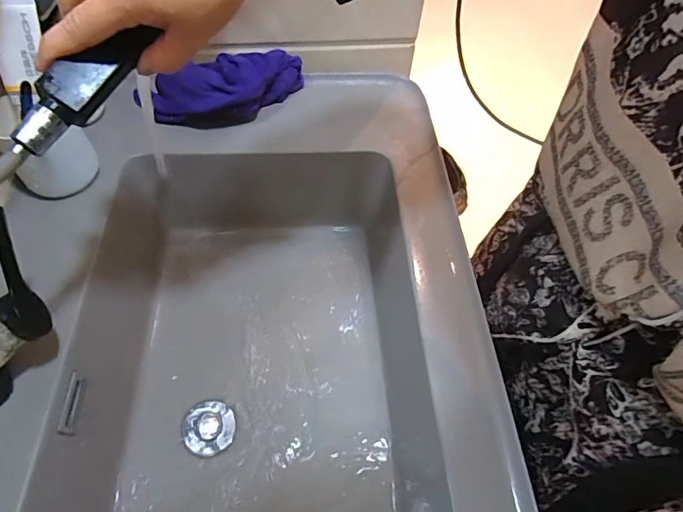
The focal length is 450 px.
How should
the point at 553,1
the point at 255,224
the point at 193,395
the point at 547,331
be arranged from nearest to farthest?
1. the point at 547,331
2. the point at 193,395
3. the point at 255,224
4. the point at 553,1

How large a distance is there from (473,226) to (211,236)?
85.6cm

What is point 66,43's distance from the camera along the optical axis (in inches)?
10.40

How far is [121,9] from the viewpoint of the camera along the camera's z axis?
0.845ft

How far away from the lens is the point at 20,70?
432mm

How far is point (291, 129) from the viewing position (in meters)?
0.585

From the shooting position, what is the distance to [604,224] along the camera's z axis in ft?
0.836

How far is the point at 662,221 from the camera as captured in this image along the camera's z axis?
22.8cm

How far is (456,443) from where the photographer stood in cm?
39.3

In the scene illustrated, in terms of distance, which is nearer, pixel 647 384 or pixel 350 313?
pixel 647 384

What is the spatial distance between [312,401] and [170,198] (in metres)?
0.325

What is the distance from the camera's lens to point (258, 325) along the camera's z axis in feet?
1.877

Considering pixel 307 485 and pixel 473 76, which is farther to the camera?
pixel 473 76

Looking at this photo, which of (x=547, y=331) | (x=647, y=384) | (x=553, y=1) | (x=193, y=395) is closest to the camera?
(x=647, y=384)

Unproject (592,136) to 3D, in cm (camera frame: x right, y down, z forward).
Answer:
(13.5, -6.4, 25.1)

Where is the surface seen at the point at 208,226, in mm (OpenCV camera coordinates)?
(-192, -42, 638)

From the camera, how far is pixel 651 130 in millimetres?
226

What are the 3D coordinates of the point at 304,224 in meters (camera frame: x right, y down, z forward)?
(-0.055, -0.046, 0.650)

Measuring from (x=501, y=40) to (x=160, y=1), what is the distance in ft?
2.607

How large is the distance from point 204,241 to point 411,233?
30.7 cm

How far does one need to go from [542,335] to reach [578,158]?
0.518 feet

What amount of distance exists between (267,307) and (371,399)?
17.6 centimetres
